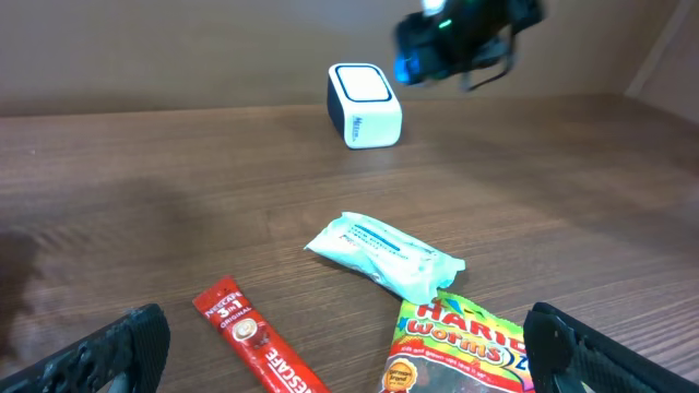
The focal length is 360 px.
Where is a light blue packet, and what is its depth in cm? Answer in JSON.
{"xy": [363, 243], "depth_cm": 32.2}
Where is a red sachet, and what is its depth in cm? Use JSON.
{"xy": [277, 366], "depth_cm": 23.9}
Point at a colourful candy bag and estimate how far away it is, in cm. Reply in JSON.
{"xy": [457, 354], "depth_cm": 24.0}
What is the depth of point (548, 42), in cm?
73.0
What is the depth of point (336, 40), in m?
0.587
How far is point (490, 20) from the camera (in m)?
0.291
